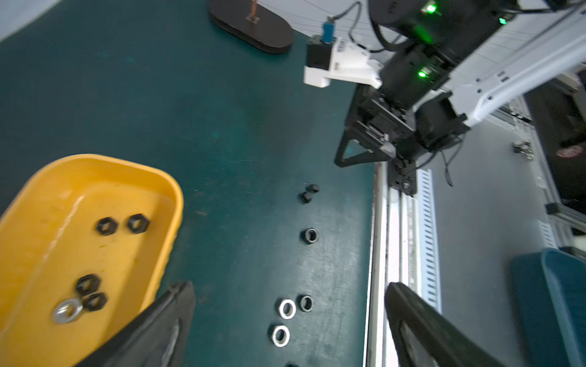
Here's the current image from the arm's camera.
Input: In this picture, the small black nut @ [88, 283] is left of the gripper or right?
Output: Left, as far as I can tell.
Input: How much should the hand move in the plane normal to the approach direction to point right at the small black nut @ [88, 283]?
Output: The gripper should go 0.255 m left and 0.142 m down.
